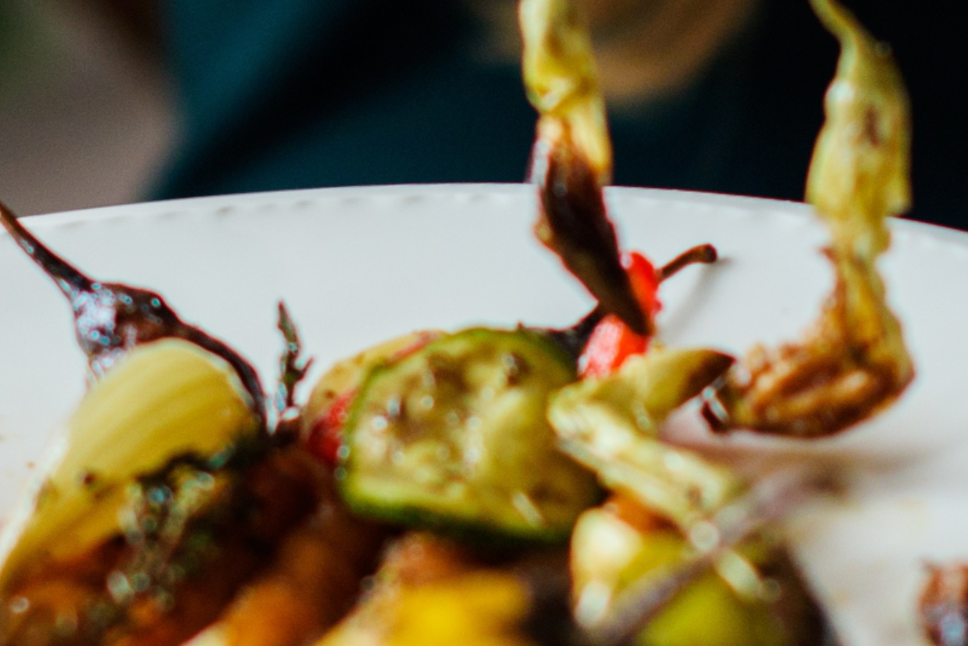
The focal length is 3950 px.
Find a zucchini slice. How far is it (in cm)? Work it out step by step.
Pixel: (466, 439)
Edge pixels: (341, 437), (593, 475)
Apparent size = sqrt((593 - 341)^2 + (475 - 437)^2) = 255 px
Physical size: about 3.9 cm
Distance = focal length * physical size / apparent size = 3950 * 3.9 / 255 = 60.4 cm
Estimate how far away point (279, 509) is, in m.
0.610
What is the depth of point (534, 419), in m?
0.614
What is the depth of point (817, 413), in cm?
63.3
